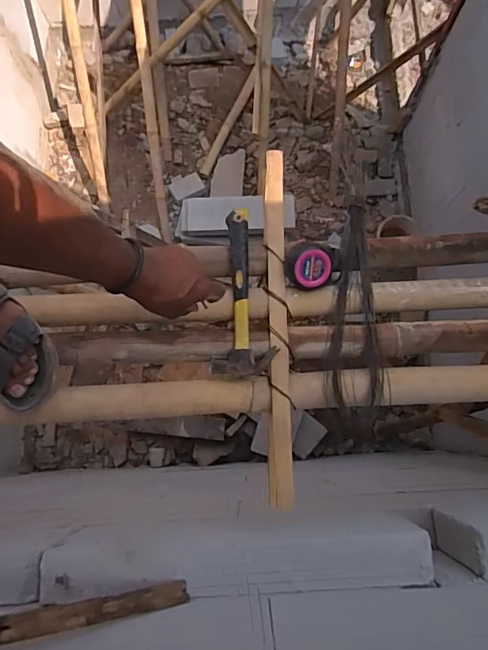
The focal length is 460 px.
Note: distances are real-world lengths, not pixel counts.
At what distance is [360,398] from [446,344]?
16.9cm

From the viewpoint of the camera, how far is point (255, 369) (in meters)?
0.70

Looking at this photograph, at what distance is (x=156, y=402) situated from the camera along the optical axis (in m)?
0.70

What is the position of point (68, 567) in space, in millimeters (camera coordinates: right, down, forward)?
(-278, 386, 734)

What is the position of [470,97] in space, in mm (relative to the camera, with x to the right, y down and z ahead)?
(1143, -1151, 2334)

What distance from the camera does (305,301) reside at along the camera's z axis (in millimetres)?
741

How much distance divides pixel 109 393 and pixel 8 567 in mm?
327

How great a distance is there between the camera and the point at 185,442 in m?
2.71

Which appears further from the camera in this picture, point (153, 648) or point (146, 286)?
point (153, 648)

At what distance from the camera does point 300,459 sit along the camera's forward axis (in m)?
2.66

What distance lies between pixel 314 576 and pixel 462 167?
2.41 m

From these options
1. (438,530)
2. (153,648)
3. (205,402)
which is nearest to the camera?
(153,648)

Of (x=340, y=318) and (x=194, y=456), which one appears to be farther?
(x=194, y=456)

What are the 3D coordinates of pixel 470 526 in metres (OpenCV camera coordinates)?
(0.379, 0.337, 0.774)

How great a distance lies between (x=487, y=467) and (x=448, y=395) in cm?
176.1

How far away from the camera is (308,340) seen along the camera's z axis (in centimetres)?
71.8

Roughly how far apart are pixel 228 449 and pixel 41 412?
2.02 metres

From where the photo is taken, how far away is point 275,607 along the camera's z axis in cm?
67.0

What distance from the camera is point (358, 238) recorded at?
0.76 metres

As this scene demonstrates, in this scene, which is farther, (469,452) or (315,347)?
(469,452)

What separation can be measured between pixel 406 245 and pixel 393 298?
0.303ft

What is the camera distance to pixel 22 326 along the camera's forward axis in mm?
680

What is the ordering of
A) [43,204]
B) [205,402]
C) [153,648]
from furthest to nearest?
[205,402] > [153,648] > [43,204]
